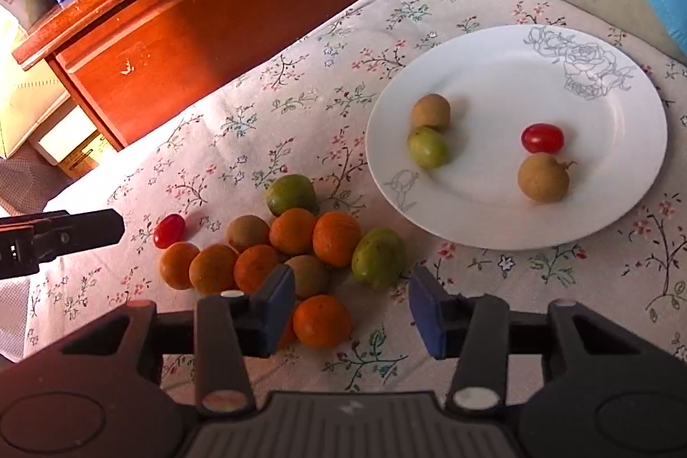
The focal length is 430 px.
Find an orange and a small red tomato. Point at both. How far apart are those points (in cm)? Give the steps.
Orange: at (338, 233), depth ≈ 23.6 cm
Small red tomato: at (542, 137), depth ≈ 23.3 cm
Gap in the image plane ≈ 13.1 cm
Depth gap = 23.6 - 23.3 = 0.3 cm
Straight-line distance = sqrt(gap in the image plane^2 + depth gap^2) = sqrt(13.1^2 + 0.3^2) = 13.1 cm
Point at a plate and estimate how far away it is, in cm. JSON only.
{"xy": [503, 80], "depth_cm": 29.7}
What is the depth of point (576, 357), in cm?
6.1
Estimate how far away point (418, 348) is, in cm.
20.1
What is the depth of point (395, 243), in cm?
22.6
